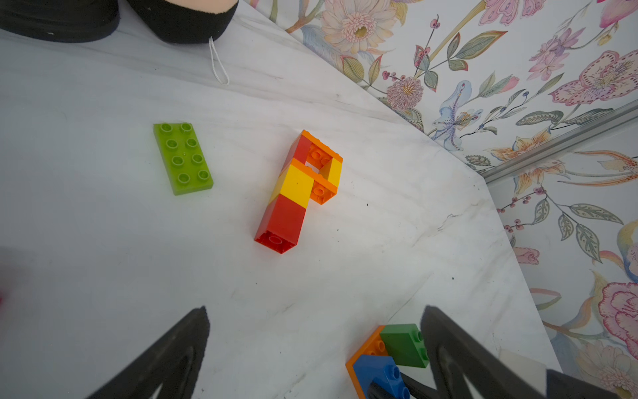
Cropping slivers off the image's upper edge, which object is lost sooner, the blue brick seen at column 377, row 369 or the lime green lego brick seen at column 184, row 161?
the lime green lego brick
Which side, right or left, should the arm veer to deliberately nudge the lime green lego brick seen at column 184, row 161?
left
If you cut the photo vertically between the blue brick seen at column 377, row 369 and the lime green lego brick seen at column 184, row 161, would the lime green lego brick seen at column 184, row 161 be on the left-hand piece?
yes
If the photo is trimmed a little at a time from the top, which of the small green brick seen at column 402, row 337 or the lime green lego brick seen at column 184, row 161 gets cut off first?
the lime green lego brick
